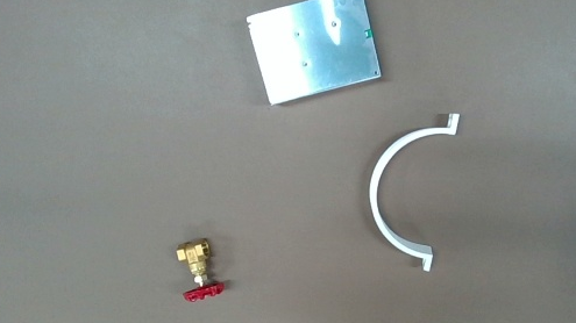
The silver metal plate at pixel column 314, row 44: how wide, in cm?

12.9 centimetres.

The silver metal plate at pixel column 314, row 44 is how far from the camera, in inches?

19.7 inches.

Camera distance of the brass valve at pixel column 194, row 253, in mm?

572 millimetres.

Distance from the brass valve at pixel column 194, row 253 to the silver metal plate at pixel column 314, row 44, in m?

0.296 metres.

